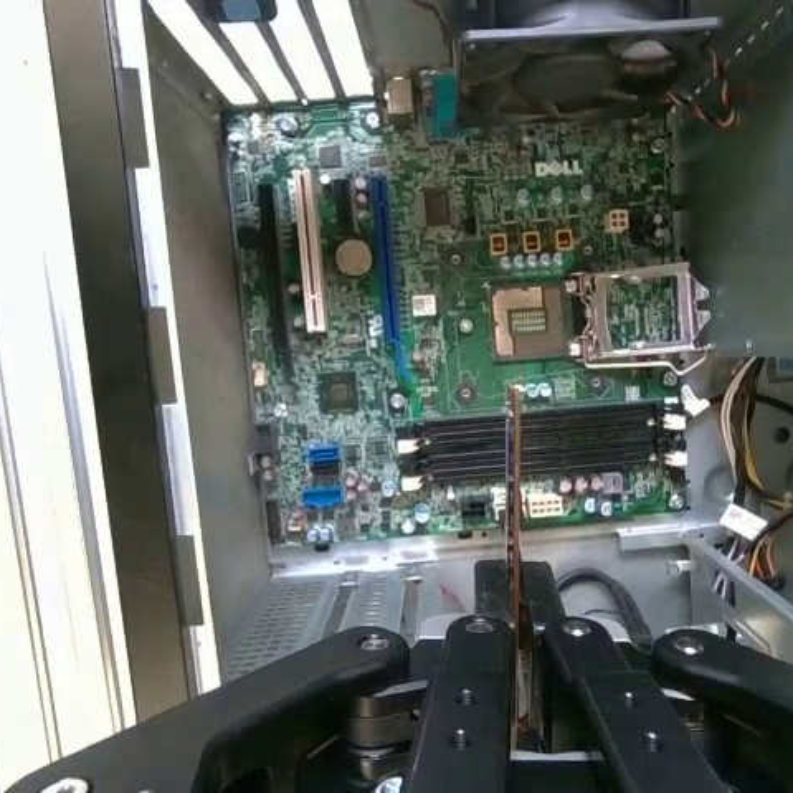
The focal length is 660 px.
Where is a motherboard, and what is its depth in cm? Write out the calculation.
Position in the image: (427, 273)
Edges: (244, 333), (683, 298)
Apparent size = √((683 - 244)² + (333 - 298)²) = 440 px
True size ≈ 24.4 cm
Depth = focal length × true size / apparent size = 660 × 24.4 / 440 = 36.6 cm
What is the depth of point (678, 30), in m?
0.225
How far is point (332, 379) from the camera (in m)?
0.368
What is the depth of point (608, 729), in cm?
8.1
